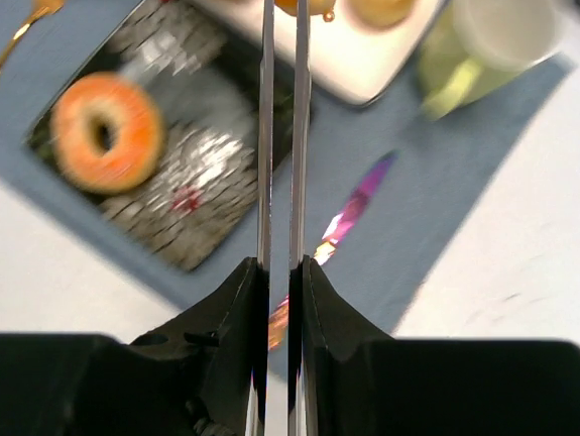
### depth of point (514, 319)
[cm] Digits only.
37.1

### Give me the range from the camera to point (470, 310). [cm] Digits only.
37.0

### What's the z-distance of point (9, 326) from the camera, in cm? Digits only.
35.1

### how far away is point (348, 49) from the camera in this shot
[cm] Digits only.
37.0

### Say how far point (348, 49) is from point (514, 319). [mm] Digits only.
302

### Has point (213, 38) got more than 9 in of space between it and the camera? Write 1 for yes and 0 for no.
1

